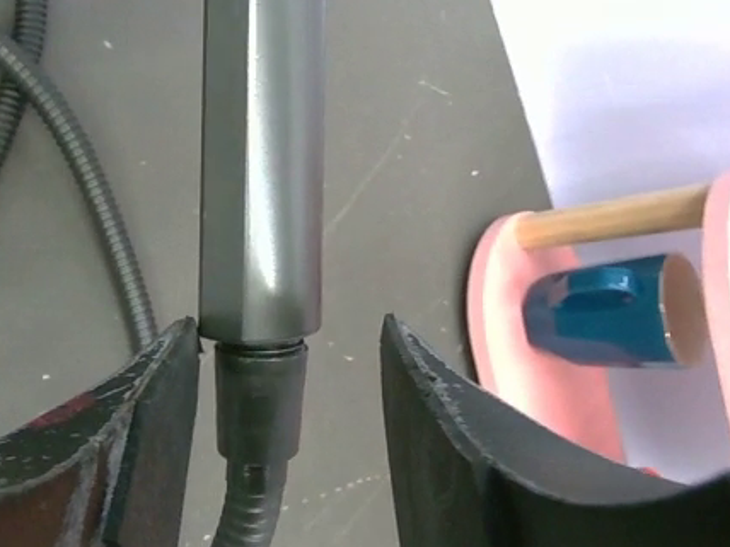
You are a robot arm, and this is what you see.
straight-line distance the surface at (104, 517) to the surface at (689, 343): 47.8 centimetres
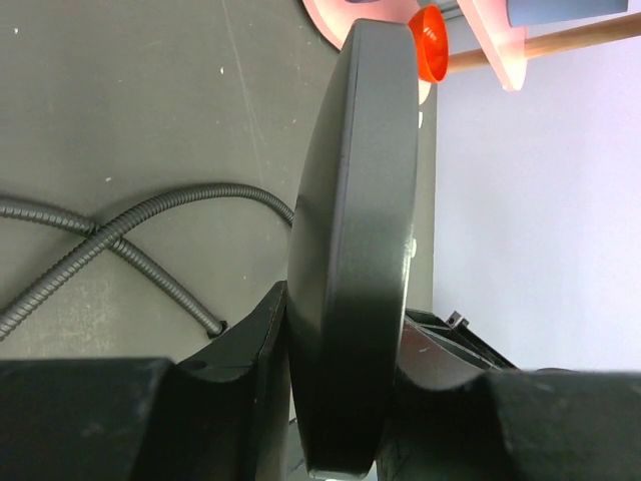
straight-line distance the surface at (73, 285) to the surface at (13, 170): 8.6 centimetres
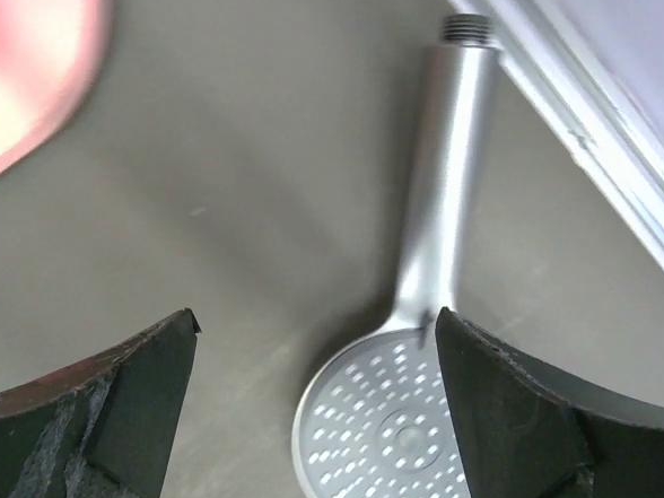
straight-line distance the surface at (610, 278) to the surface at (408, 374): 12.8 centimetres
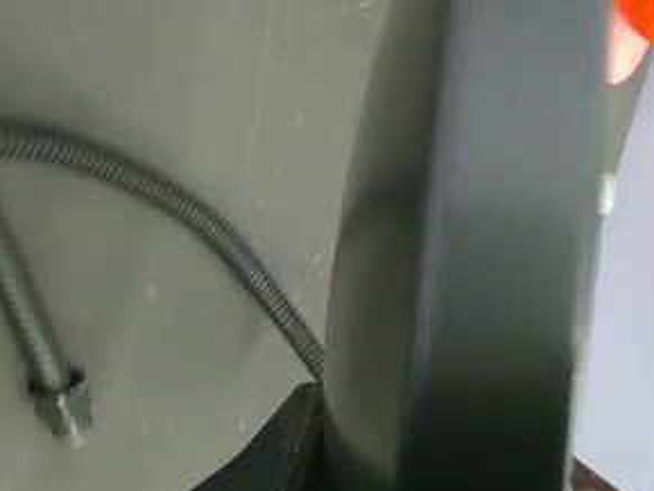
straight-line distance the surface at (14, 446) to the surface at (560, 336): 33.8 centimetres
